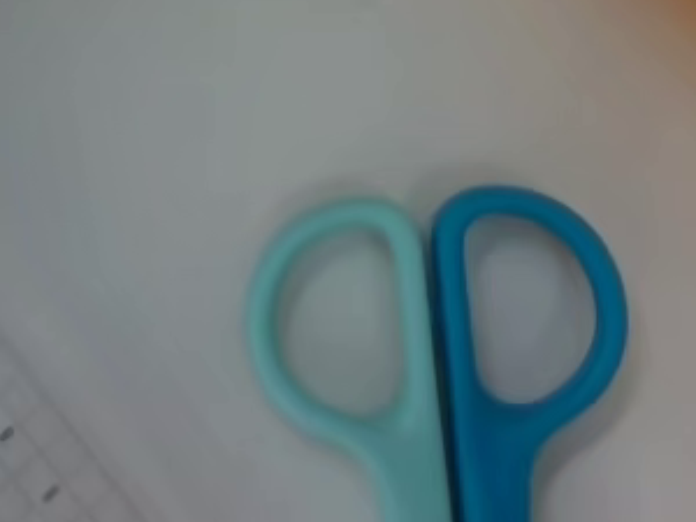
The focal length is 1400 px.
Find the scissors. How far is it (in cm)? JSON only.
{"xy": [448, 453], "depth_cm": 19.4}
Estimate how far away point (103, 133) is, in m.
0.20
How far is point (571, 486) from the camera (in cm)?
19.6
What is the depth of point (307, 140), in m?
0.20
